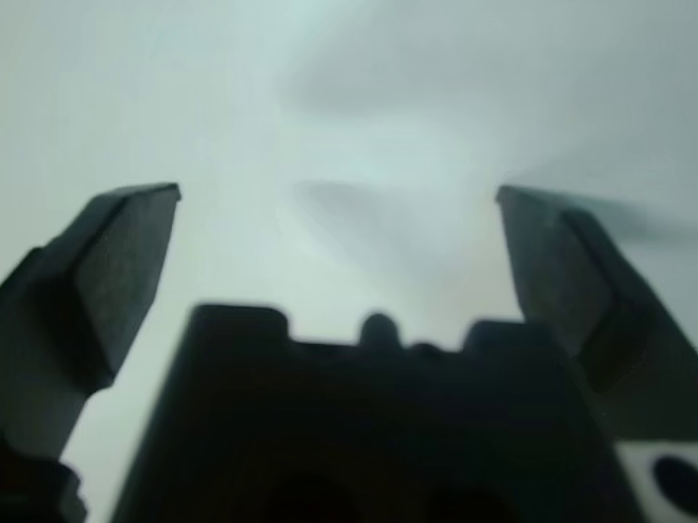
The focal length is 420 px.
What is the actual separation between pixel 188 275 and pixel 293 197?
7.0cm

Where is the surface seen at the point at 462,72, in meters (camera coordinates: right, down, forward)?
(0.031, -0.052, 0.114)

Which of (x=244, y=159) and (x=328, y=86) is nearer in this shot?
(x=328, y=86)

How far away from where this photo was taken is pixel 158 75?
0.490 feet

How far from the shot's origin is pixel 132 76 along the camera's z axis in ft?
0.503

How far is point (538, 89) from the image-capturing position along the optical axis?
0.109 m

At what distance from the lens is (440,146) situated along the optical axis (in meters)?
0.125

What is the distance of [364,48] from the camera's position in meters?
0.120

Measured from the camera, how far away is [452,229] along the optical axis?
13.6 centimetres

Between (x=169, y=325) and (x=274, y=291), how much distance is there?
0.070 m

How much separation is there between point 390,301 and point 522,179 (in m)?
0.063

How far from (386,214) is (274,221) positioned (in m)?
0.045

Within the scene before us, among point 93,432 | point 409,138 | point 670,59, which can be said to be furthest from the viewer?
point 93,432

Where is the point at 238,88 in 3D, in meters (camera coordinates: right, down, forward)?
(-0.038, -0.059, 0.141)

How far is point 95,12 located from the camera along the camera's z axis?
0.146 meters

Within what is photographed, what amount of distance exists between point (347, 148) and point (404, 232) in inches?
1.35

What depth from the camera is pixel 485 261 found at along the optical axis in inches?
5.40

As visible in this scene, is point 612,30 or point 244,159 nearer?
point 612,30

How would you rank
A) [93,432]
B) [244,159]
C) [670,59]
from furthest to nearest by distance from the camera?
[93,432] → [244,159] → [670,59]

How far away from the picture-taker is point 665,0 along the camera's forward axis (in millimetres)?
92

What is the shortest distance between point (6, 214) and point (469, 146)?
234mm

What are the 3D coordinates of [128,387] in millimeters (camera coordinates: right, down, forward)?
(-127, 73, 249)

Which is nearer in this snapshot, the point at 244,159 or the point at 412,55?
the point at 412,55
